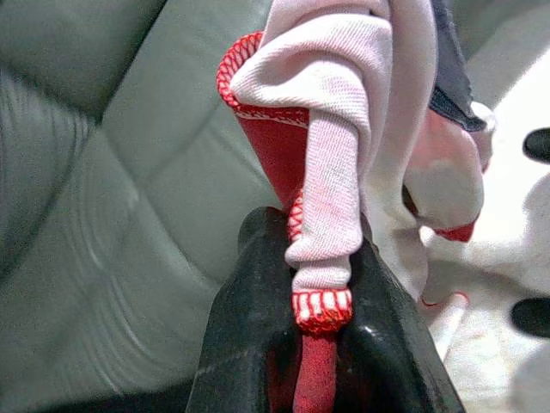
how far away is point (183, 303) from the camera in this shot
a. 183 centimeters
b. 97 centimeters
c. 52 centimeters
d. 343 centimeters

c

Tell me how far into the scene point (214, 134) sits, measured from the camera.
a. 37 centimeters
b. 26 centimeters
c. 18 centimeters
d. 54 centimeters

d

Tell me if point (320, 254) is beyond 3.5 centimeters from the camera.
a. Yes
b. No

a

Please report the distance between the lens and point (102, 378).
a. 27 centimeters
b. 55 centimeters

b

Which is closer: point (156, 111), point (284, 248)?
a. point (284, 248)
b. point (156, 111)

a

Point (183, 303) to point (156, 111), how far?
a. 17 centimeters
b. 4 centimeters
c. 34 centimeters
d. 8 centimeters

c

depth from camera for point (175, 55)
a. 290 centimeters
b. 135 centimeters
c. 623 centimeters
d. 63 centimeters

d

